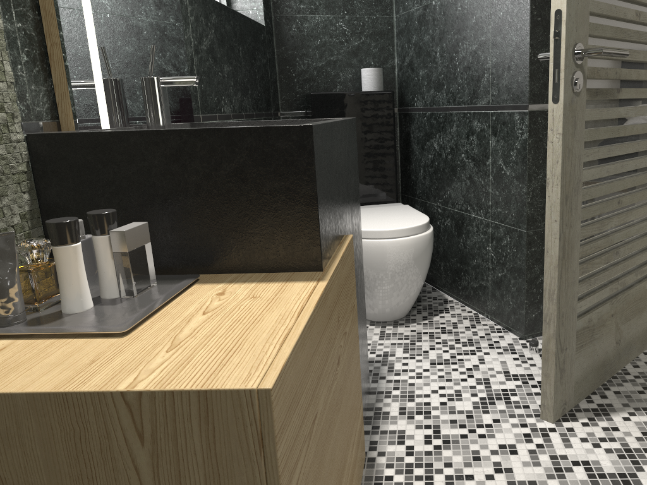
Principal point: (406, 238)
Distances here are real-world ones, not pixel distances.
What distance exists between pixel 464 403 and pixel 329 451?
1013 millimetres

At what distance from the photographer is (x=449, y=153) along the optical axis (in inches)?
118

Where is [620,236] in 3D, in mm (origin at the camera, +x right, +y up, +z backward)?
(811, 7, -2088)

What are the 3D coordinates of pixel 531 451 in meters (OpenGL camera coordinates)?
(0.40, -0.68, -1.76)

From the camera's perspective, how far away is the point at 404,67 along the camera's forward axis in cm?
337

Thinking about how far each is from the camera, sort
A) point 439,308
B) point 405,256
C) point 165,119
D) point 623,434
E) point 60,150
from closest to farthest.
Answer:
point 60,150 < point 165,119 < point 623,434 < point 405,256 < point 439,308

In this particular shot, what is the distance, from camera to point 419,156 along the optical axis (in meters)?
3.34

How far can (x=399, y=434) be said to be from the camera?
6.16 ft

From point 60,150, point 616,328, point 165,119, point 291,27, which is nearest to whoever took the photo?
point 60,150

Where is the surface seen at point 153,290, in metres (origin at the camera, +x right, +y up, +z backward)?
(-0.52, -0.11, -1.14)

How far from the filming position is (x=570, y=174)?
5.75 ft

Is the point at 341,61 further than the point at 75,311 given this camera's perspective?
Yes

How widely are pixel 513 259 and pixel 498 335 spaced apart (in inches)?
14.9

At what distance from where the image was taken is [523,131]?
2391mm

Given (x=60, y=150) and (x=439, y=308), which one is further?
(x=439, y=308)

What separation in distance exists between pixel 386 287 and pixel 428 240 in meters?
0.30

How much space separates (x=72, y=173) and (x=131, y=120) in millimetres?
380

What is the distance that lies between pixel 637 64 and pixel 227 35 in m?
1.71

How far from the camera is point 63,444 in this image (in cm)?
75

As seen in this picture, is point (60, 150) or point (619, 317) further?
point (619, 317)

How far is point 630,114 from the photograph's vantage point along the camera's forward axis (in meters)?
2.00

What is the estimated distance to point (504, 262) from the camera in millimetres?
2651
